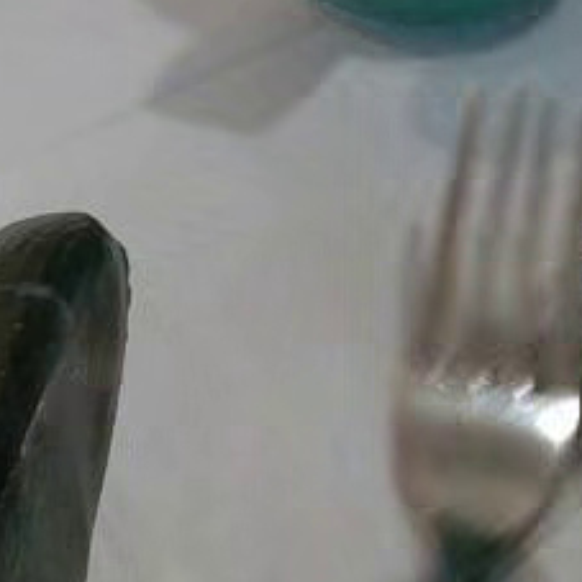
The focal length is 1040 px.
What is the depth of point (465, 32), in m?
0.219
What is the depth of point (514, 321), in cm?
15.8
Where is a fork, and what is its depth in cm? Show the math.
Pixel: (493, 424)
Edges: (395, 463), (566, 468)
Apparent size = sqrt((566 - 395)^2 + (468 - 463)^2) = 171 px
Real size: about 2.3 cm
Distance = focal length * real size / apparent size = 1040 * 2.3 / 171 = 14.0 cm
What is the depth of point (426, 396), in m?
0.149
